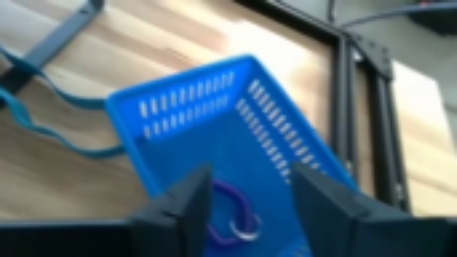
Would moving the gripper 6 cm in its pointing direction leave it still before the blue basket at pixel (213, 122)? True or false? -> True.
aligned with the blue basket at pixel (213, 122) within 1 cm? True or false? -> False.
